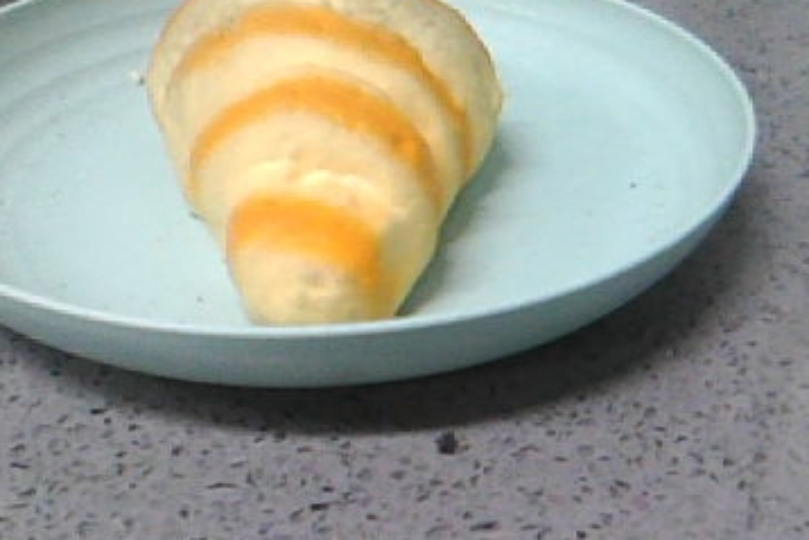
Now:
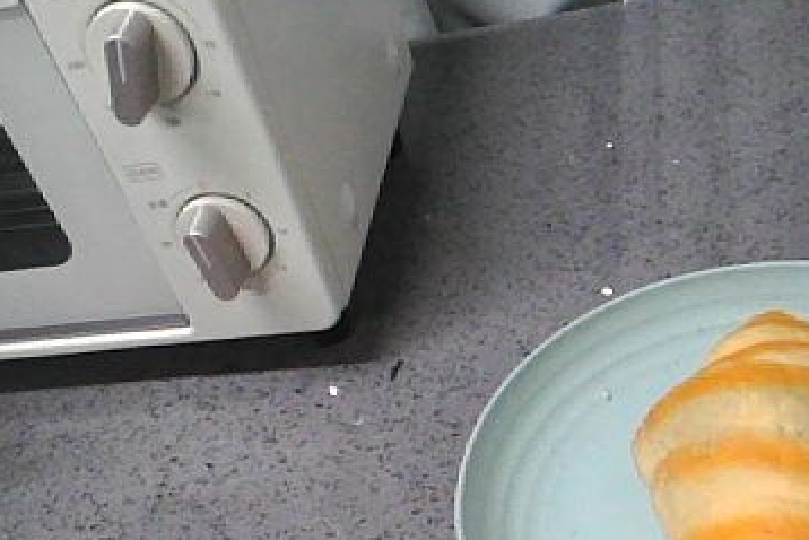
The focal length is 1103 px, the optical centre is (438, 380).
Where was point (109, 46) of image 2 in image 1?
out of view
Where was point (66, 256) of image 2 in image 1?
out of view
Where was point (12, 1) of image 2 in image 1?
out of view
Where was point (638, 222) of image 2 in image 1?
out of view
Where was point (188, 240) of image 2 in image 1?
out of view
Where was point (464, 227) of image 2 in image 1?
out of view
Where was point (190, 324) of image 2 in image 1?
out of view
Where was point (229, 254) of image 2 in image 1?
out of view
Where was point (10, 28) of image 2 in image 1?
out of view
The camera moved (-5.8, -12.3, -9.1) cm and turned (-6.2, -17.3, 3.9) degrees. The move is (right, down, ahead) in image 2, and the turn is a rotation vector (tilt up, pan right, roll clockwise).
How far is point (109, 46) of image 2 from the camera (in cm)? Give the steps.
Same point in image 1: out of view, so can't triangulate
Depth: about 35.1 cm
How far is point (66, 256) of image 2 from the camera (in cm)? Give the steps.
Same point in image 1: out of view, so can't triangulate
Depth: about 44.5 cm
